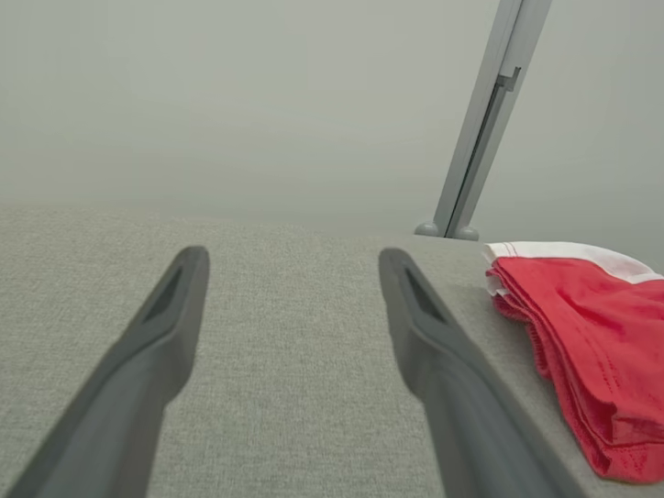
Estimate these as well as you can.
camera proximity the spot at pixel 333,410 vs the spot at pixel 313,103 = spot at pixel 333,410
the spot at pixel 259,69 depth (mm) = 617
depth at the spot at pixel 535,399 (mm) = 269
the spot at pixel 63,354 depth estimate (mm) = 247
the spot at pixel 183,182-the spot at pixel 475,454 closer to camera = spot at pixel 475,454
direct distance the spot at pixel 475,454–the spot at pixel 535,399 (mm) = 235
